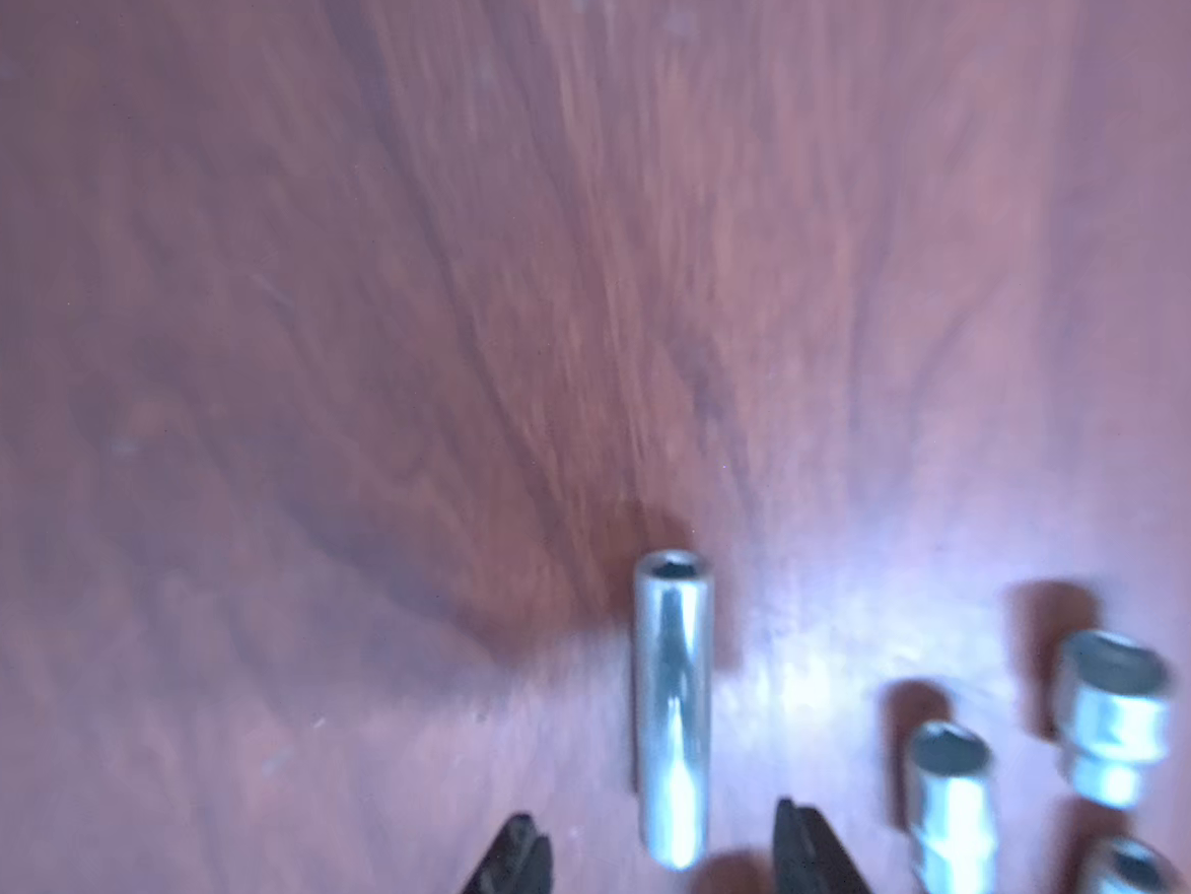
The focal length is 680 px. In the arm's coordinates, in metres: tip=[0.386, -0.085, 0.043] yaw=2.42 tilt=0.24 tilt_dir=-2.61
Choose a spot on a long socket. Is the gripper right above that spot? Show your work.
Long socket: at (671, 703)
Spot straight below the gripper: (666, 758)
Offset right in the image ≈ 0.001 m
Offset up in the image ≈ 0.009 m
Image right, in the arm's axes = (cos(yaw), sin(yaw)) = (cos(2.42), sin(2.42)) = (-0.751, 0.661)
Image up, in the arm's axes = (-sin(yaw), cos(yaw)) = (-0.661, -0.751)
Move = offset right × image right + offset up × image up = 0.001 × (-0.751, 0.661) + 0.009 × (-0.661, -0.751) = (-0.007, -0.006) m
Target = tip + move = (0.386, -0.085) + (-0.007, -0.006) = (0.379, -0.091) m
Distance to move = √((-0.007)² + (-0.006)²) = 0.009 m
Lined up (within 0.02 m)? 0.009 < 0.02, so yes
